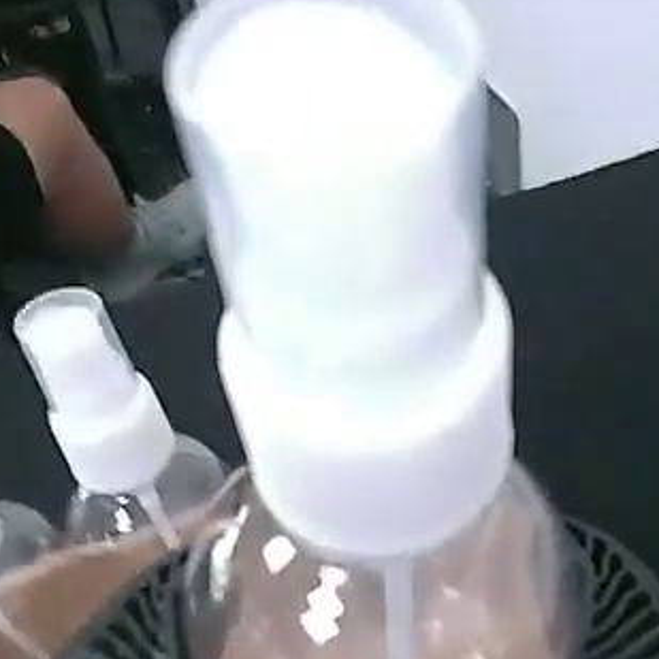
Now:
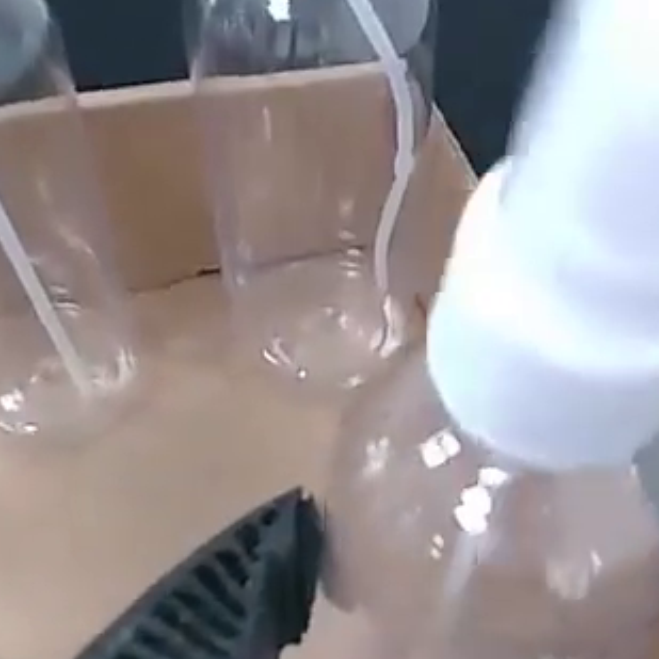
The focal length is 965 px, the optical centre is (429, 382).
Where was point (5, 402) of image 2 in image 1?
hidden
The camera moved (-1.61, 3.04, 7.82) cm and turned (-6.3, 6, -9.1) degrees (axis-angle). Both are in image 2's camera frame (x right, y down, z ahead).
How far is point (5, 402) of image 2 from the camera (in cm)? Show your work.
Same point in image 1: hidden, so can't triangulate
Depth by eye ≈ 20.5 cm
